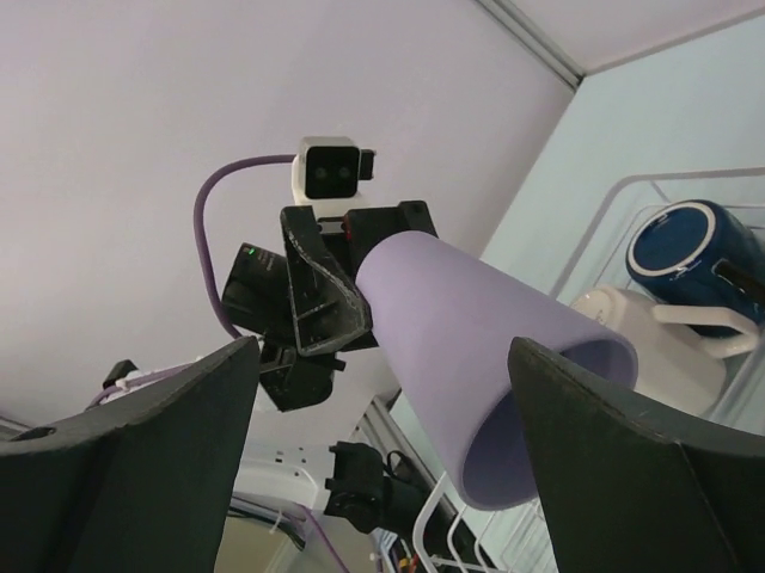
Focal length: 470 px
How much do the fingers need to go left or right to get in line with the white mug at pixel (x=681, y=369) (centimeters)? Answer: right 22.4 centimetres
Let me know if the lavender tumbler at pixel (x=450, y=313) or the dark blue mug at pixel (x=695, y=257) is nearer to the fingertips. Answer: the lavender tumbler
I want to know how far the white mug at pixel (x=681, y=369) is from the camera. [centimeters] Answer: approximately 35.1 centimetres
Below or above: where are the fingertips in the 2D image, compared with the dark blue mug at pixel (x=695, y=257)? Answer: below
